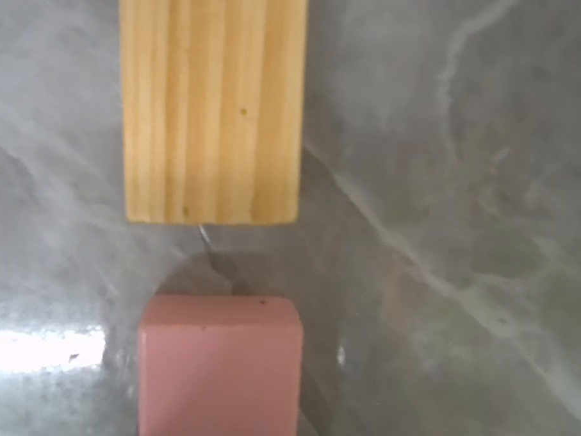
Point (527, 288) lies at roughly four inches from the camera.
The direct distance between point (428, 115) and the plain wooden block at (211, 40) works out to two inches.
The camera sees the plain wooden block at (211, 40) at a depth of three inches.
